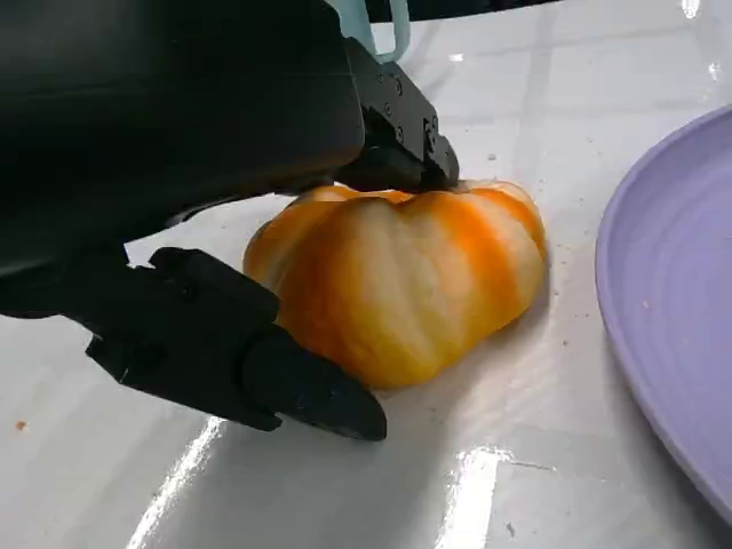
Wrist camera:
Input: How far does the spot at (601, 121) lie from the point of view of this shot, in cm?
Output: around 22.3 centimetres
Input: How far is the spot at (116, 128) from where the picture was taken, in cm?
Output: around 5.8 centimetres
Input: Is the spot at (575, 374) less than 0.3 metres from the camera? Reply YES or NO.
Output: YES
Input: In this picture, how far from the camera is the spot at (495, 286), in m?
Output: around 0.135 metres
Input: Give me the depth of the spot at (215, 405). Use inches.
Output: around 3.4 inches
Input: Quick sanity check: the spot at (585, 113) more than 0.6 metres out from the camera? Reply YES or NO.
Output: NO
